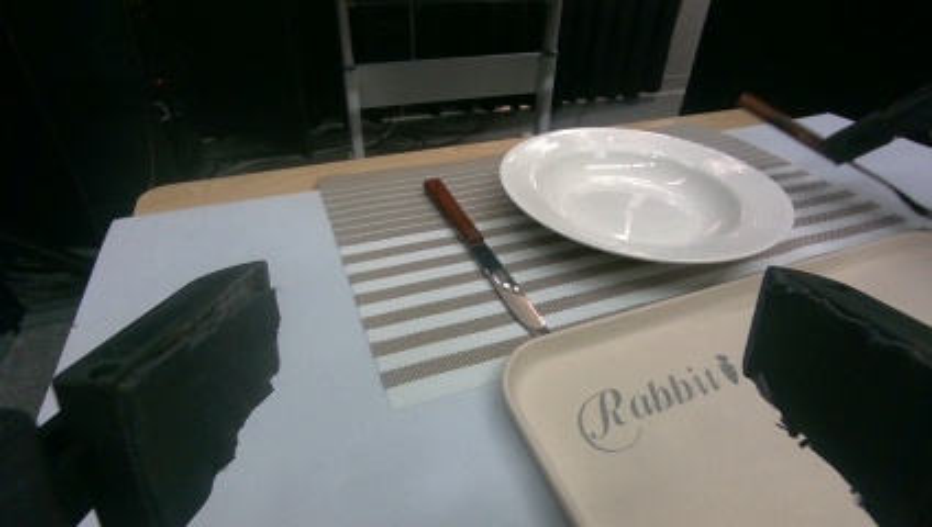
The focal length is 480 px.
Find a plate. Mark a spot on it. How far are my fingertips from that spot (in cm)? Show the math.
Where the fingertips would meet: pixel (506, 295), depth ~ 11.4 cm
Plate: pixel (638, 192), depth ~ 40.9 cm
Forward = object depth - fingertip depth = 40.9 - 11.4 = 29.5 cm
Right of the fingertips ~ 13.8 cm
Down from the fingertips ~ -7.0 cm
Total distance = sqrt(forward**2 + right**2 + down**2) = sqrt(29.5**2 + 13.8**2 + (-7.0)**2) = 33.3 cm
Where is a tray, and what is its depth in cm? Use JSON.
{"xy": [664, 451], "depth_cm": 21.6}
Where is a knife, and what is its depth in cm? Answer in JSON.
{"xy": [508, 290], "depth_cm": 30.5}
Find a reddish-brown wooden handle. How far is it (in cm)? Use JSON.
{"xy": [445, 203], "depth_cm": 38.1}
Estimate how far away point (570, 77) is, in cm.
236.7
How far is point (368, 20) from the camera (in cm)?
177.3
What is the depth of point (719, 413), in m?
0.233
